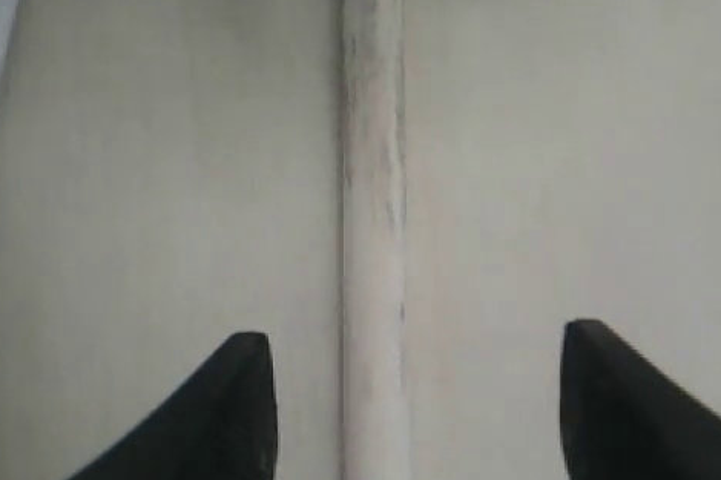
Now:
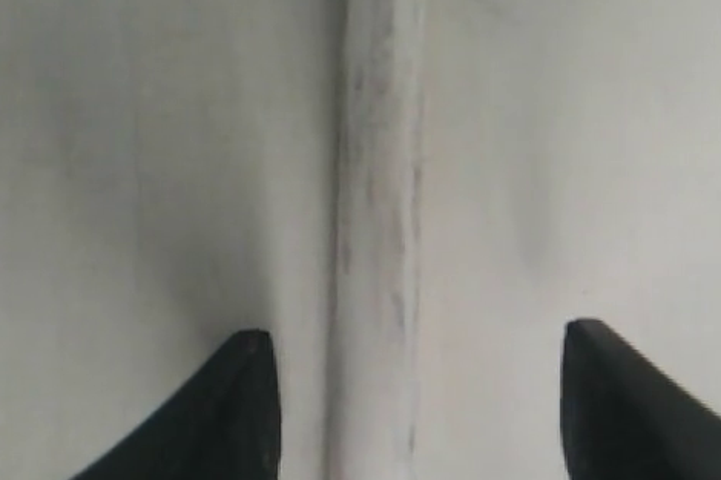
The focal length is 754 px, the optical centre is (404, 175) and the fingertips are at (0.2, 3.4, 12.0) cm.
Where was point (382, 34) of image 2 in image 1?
[369, 11]
